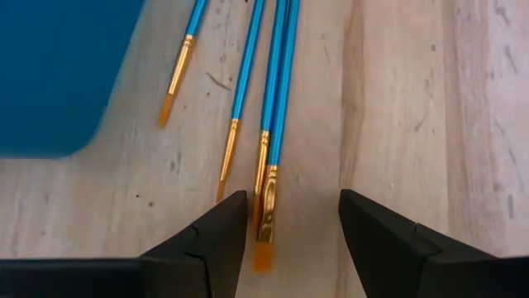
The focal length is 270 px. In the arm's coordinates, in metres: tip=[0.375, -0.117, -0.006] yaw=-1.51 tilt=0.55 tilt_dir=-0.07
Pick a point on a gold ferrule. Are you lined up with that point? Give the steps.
Gold ferrule: at (265, 237)
Spot straight below the gripper: (290, 198)
Error right in the image ≈ -0.010 m
Error up in the image ≈ -0.015 m
Image right, in the arm's axes = (cos(yaw), sin(yaw)) = (cos(-1.51), sin(-1.51)) = (0.061, -0.998)
Image up, in the arm's axes = (-sin(yaw), cos(yaw)) = (0.998, 0.061)
Move = error right × image right + error up × image up = -0.010 × (0.061, -0.998) + (-0.015) × (0.998, 0.061) = (-0.016, 0.009) m
New position = tip + move = (0.375, -0.117) + (-0.016, 0.009) = (0.359, -0.108) m
Distance to move = √((-0.016)² + 0.009²) = 0.018 m
Lined up (within 0.02 m)? 0.018 < 0.02, so yes
